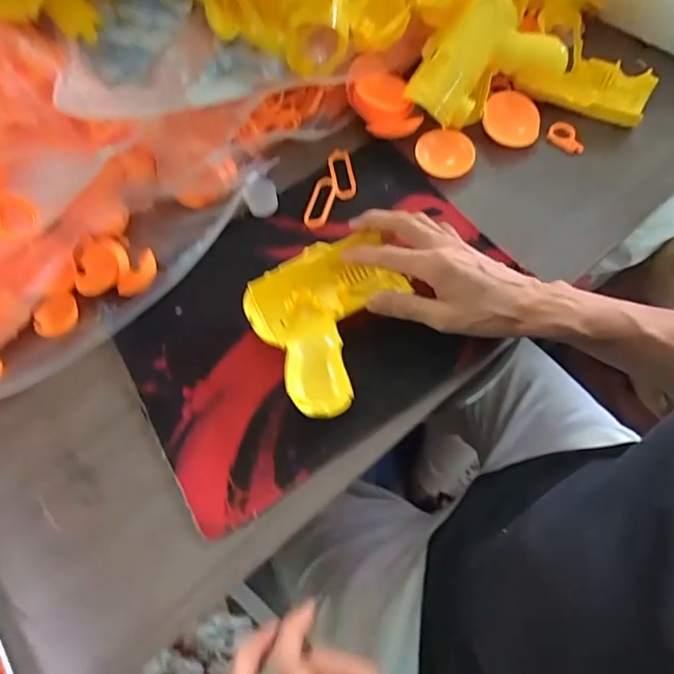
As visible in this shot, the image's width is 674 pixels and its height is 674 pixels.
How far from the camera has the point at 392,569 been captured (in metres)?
0.457

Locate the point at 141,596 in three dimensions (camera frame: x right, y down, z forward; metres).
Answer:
(-0.129, 0.172, 0.329)

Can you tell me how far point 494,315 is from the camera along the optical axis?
0.347 m

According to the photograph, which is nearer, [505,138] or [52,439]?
[52,439]

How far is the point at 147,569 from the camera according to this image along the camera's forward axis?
0.335 meters

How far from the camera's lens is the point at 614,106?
0.485 metres

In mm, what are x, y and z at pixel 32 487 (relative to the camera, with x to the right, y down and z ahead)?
(-224, 111, 367)

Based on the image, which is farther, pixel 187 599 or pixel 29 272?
pixel 29 272

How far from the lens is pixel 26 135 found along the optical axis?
37.5 centimetres

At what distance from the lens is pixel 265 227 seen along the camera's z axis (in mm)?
451

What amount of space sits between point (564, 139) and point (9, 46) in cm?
47.5

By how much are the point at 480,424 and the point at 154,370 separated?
1.233ft

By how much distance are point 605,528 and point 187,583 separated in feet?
0.846

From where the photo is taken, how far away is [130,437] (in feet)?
1.240

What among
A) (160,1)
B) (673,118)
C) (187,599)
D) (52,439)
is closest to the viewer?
(187,599)

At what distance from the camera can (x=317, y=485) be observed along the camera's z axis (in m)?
0.355

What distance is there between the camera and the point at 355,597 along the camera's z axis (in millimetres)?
454

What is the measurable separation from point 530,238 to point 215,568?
0.361 m

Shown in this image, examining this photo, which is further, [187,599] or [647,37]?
[647,37]

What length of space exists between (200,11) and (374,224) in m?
0.236

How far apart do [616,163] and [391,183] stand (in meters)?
0.213

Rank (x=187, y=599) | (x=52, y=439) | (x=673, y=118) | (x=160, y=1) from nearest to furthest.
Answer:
(x=187, y=599), (x=52, y=439), (x=160, y=1), (x=673, y=118)

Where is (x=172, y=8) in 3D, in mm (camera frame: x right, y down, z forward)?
(-140, -280, 424)
